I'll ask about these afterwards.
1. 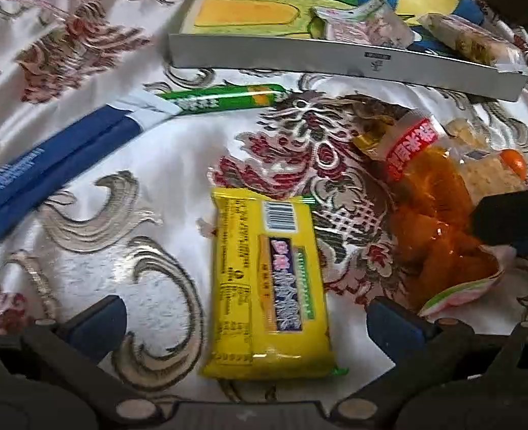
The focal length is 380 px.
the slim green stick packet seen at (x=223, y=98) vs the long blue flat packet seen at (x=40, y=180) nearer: long blue flat packet
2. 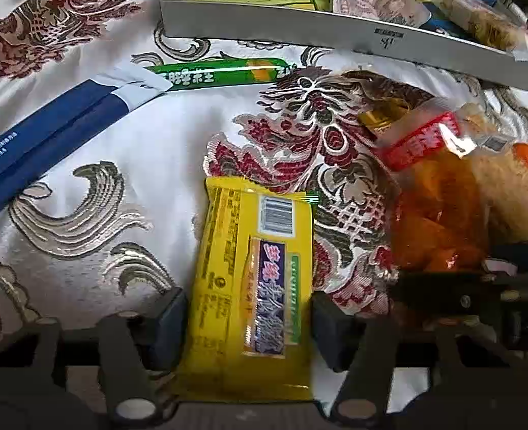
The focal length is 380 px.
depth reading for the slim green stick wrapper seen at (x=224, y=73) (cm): 24
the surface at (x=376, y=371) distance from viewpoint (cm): 7
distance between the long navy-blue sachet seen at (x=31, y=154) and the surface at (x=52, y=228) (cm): 5
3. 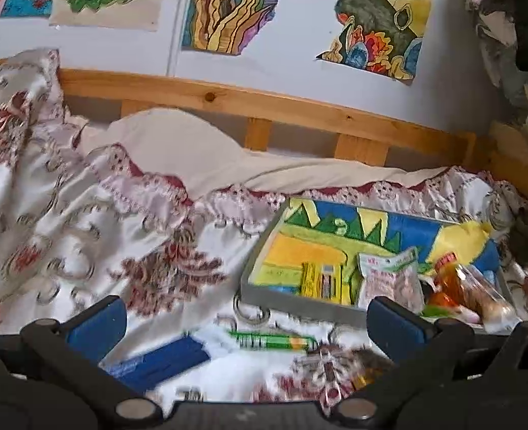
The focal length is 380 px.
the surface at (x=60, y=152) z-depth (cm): 53
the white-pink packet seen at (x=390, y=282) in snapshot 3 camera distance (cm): 49
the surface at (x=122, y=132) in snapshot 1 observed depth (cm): 22
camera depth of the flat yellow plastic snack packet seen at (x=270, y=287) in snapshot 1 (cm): 17
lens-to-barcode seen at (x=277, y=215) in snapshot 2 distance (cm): 18
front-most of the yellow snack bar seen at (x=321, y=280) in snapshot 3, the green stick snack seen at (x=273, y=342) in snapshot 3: green stick snack
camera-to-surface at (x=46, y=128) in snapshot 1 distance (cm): 22
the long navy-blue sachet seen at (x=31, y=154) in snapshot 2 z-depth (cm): 16
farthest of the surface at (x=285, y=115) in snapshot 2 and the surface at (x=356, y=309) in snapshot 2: surface at (x=285, y=115) in snapshot 2
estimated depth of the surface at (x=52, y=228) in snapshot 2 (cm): 14
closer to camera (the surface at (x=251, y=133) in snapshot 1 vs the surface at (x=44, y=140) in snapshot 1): surface at (x=44, y=140) in snapshot 1
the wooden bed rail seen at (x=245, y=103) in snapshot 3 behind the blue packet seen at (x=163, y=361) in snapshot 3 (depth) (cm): 40
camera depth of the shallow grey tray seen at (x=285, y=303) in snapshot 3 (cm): 44
